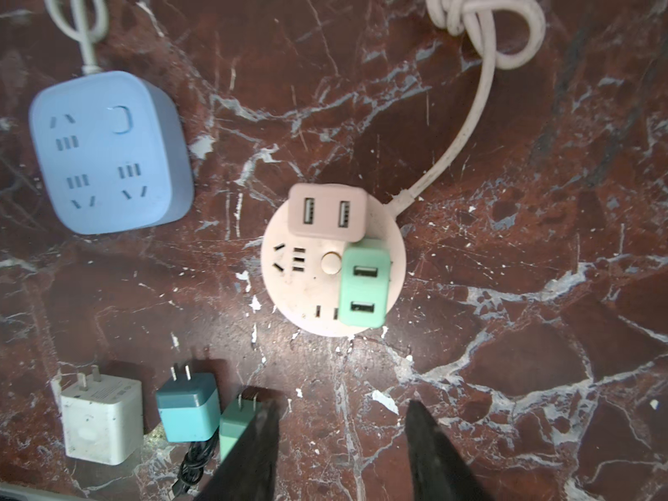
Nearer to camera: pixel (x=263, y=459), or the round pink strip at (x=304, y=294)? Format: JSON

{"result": "pixel (x=263, y=459)"}

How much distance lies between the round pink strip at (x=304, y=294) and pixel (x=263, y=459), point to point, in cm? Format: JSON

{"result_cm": 12.6}

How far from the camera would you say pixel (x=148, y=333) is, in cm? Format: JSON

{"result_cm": 25.5}

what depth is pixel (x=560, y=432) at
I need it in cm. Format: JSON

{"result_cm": 22.2}

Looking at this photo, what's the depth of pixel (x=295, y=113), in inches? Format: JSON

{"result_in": 8.2}

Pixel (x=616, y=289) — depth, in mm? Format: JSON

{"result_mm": 200}

